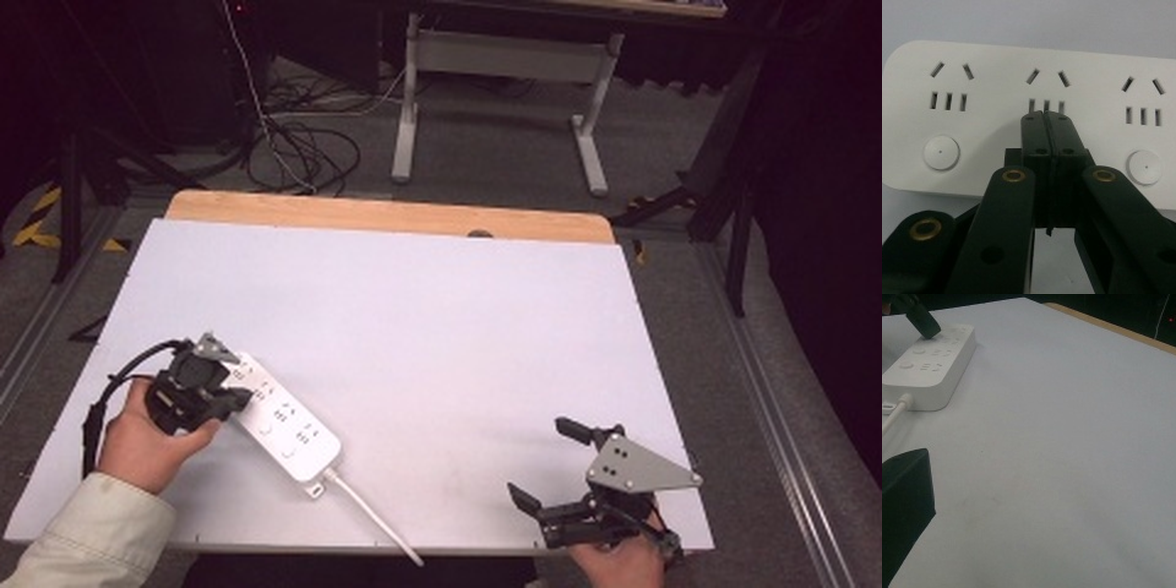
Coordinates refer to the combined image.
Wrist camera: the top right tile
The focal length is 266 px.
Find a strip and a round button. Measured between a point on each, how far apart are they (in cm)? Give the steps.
Strip: pixel (1144, 78), depth ≈ 11.8 cm
Round button: pixel (942, 151), depth ≈ 10.9 cm
Offset in the image plane ≈ 9.3 cm
Depth offset = 11.8 − 10.9 = 0.9 cm
Total distance = √(offset in the image plane² + depth offset²) = √(9.3² + 0.9²) = 9.3 cm
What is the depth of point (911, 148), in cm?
11.1
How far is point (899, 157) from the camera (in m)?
0.11
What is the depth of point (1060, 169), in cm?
8.0
